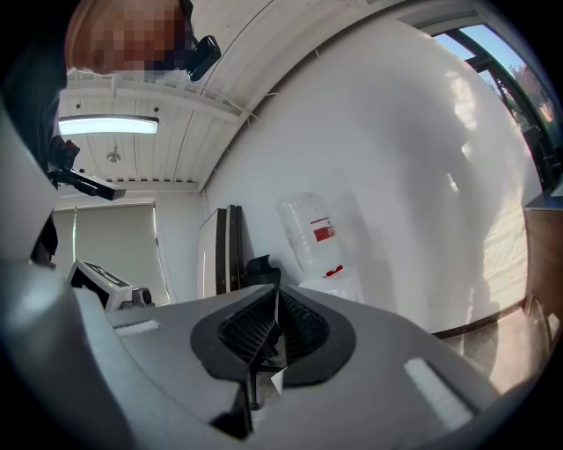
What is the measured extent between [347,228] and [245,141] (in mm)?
1551

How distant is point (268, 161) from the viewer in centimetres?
129.2

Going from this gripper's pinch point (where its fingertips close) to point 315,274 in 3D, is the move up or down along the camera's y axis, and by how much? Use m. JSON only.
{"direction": "down", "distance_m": 0.214}

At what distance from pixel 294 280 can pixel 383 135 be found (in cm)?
132.9

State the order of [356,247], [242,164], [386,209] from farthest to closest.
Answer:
1. [242,164]
2. [356,247]
3. [386,209]

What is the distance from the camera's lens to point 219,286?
47.25 inches

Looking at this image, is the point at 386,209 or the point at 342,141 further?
the point at 342,141

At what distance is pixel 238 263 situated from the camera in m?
1.366

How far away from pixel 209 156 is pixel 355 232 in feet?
7.307

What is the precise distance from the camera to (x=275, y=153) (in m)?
1.224

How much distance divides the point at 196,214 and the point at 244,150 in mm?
1553

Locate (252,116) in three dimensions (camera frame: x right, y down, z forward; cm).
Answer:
(-32.9, -129.5, 141.2)

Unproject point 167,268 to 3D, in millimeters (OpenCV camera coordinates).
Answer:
(-1771, 791, 1665)

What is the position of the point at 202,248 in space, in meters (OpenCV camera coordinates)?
(-1.052, 0.407, 1.659)

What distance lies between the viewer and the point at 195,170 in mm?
2090

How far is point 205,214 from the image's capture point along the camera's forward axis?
7.785 feet

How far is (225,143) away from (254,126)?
1.593 feet

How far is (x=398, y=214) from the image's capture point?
610 mm

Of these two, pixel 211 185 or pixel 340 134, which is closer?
pixel 340 134

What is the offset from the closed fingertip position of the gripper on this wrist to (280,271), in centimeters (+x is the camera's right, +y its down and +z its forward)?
(1.6, 39.2, 97.4)

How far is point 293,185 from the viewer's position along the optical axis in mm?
1112

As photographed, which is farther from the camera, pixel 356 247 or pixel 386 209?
pixel 356 247

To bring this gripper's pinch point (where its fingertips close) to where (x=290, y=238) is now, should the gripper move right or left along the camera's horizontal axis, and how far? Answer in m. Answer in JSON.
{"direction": "right", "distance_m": 0.067}

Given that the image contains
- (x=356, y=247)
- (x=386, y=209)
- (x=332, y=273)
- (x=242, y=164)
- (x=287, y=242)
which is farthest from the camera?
(x=242, y=164)

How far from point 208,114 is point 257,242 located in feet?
5.491

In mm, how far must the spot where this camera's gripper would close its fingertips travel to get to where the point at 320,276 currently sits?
555

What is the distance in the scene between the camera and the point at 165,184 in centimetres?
194.8
